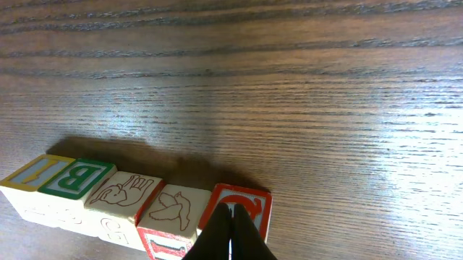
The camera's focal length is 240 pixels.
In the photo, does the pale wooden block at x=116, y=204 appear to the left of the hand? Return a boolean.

True

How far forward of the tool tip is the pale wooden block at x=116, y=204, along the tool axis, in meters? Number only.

0.020

